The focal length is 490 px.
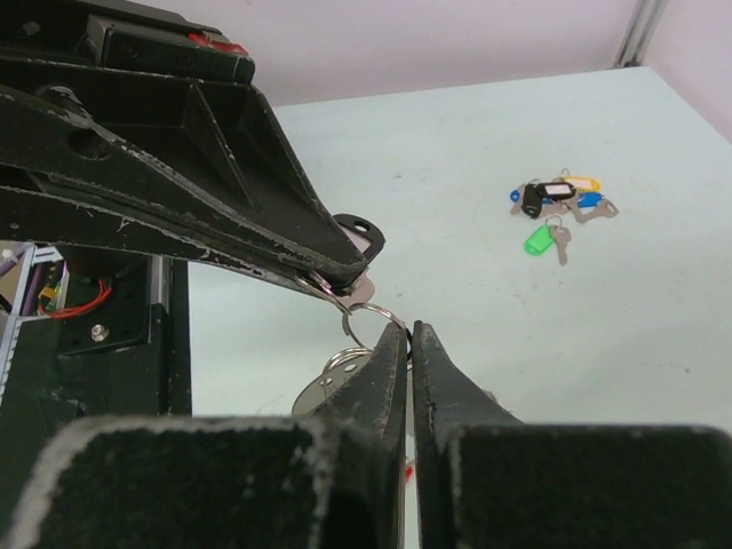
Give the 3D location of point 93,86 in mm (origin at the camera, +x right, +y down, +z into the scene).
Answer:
(-76, -53, 145)

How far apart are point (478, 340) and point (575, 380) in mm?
92

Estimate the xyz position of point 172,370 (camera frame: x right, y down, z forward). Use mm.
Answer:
(-167, 83, 444)

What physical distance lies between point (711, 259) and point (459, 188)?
11.34 inches

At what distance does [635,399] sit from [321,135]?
1.531ft

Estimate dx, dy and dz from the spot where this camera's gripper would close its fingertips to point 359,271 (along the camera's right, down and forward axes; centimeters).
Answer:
(-1.6, -1.9, 0.9)

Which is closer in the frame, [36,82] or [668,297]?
[36,82]

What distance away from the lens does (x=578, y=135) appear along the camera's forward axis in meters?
0.63

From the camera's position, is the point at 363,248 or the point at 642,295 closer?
the point at 363,248

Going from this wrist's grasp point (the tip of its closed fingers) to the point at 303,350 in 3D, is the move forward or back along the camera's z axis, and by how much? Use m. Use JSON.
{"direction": "forward", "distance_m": 0.296}

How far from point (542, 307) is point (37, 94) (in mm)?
426

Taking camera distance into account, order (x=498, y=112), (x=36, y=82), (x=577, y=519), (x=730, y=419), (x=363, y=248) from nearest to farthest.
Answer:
(x=577, y=519) → (x=36, y=82) → (x=363, y=248) → (x=730, y=419) → (x=498, y=112)

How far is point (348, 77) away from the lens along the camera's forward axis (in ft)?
2.41

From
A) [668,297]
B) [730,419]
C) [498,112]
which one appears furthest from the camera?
[498,112]

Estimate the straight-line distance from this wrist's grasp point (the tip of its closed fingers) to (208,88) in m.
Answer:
0.10

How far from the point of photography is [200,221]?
14.6 cm

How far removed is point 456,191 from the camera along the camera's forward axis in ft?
1.86

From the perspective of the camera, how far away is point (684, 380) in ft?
1.35

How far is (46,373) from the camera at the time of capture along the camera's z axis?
0.43m

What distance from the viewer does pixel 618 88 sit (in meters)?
0.70

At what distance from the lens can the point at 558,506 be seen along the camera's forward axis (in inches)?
1.17

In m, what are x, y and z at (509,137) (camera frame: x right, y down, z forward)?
(0.188, -0.178, 0.626)

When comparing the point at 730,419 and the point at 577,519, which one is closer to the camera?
the point at 577,519

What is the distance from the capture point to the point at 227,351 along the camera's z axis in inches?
17.58

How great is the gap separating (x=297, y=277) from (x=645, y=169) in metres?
0.58

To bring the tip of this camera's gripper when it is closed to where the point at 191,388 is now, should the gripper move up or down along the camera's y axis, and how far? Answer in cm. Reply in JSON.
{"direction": "down", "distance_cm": 7.8}

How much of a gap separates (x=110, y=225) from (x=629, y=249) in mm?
508
